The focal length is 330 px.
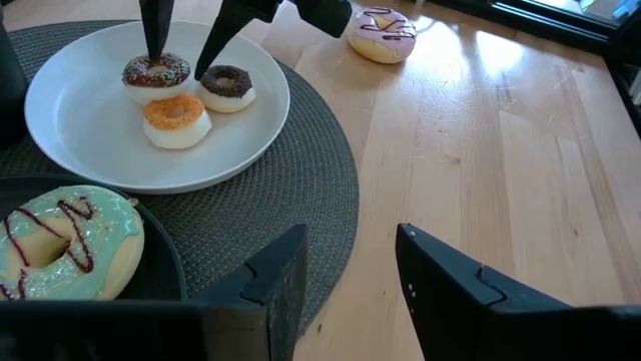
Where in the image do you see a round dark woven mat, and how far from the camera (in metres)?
[321, 181], 0.270 metres

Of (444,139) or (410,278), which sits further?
(444,139)

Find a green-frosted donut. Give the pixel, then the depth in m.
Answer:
[50, 246], 0.176 m

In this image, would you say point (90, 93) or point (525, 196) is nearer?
point (90, 93)

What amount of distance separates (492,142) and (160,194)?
12.64 inches

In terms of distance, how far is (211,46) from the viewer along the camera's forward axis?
0.223 m

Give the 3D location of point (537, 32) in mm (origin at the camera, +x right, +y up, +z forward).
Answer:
(346, 244, 517)

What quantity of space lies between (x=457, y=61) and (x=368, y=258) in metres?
0.324

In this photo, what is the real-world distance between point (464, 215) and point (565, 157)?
17.3 cm

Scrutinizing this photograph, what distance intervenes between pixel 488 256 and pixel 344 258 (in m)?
0.121

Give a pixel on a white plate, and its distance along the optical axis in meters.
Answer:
[70, 150], 0.229 meters

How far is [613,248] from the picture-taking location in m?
0.289

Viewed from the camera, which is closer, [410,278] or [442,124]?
[410,278]

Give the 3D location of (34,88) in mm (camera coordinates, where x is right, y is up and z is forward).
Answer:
(-213, 70, 236)

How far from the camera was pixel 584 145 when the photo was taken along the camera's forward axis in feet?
1.225

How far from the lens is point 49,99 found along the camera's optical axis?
0.797 feet

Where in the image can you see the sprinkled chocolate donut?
(155, 72)

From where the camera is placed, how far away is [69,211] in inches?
7.00

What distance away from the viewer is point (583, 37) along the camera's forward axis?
1.651 ft

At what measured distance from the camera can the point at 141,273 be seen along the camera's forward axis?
0.190 m

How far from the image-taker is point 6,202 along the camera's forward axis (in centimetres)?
19.7
